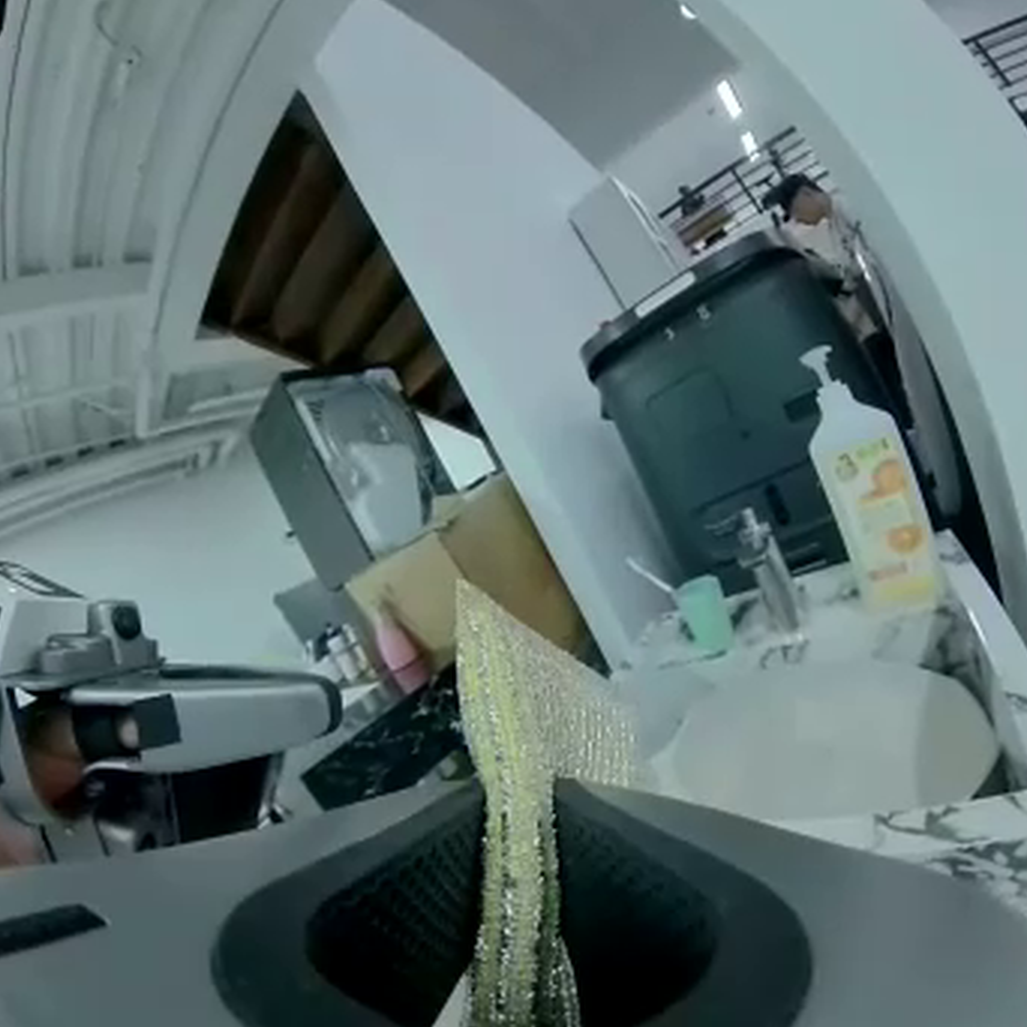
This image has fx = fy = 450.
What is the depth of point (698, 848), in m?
0.07
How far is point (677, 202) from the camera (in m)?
4.92
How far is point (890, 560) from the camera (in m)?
0.44
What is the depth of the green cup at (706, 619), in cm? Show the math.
Physical size ≈ 11.2 cm
Edge pixels: (693, 579), (718, 653)
Size in pixels = √((718 − 693)² + (653 − 579)²) = 78 px
Distance from the camera = focal length × physical size ÷ size in pixels = 450 × 11.2 ÷ 78 = 64.6 cm
